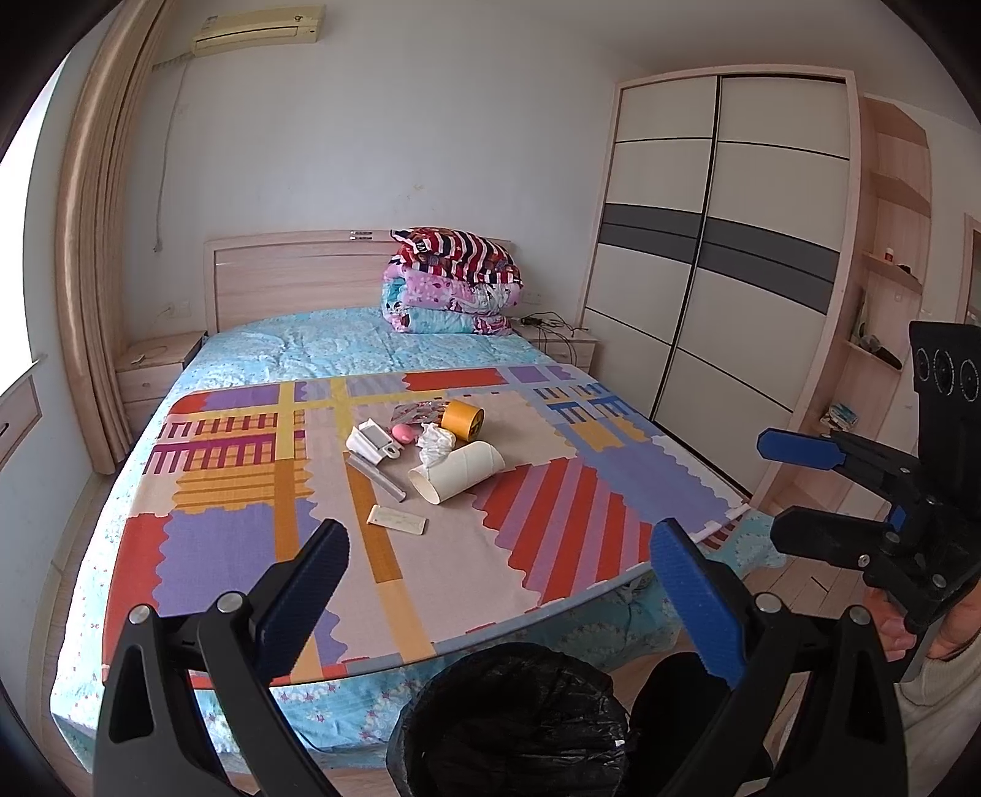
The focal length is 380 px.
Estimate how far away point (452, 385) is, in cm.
63.7
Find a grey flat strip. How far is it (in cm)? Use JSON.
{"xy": [377, 479], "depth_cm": 40.3}
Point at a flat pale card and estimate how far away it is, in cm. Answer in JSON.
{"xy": [397, 522], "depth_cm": 35.6}
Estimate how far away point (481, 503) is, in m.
0.407
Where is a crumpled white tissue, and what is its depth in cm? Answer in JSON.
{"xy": [437, 443], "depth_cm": 45.6}
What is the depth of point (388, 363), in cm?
135.6
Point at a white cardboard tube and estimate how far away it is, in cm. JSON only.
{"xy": [460, 472], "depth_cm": 40.3}
